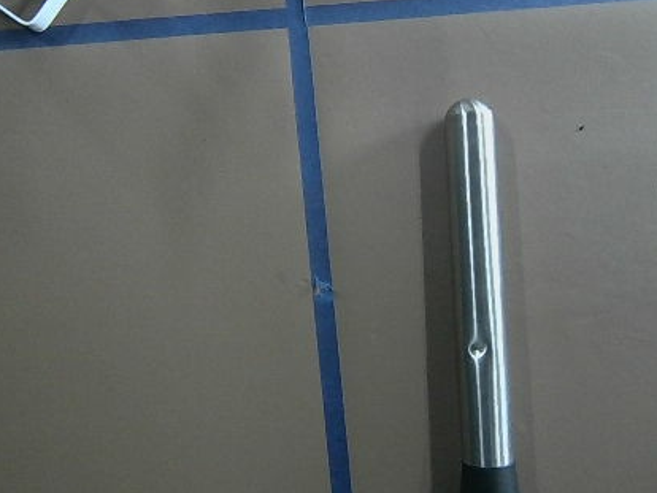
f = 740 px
Tell me the distance from the camera to the spot at (370, 252). Measure in centimetres. Roughly is fine.

36cm

Determine the distance from the spot at (370, 252) to the spot at (391, 324). Measure in centimetres. Roughly is fine.

4cm

How far apart are the spot at (516, 48) and the spot at (172, 256) in real space, point to point? Measure in centimetres. Roughly is fine.

20cm

In this picture, how far from the camera is the spot at (172, 256)? Measure in centimetres. Roughly is fine.

36cm

Find the depth of the spot at (516, 48). Measure in centimetres. Roughly is fine.

36cm

Tell me how far into the scene the spot at (111, 473) sits, measured from the camera. Measure in centimetres. Roughly is fine.

37cm

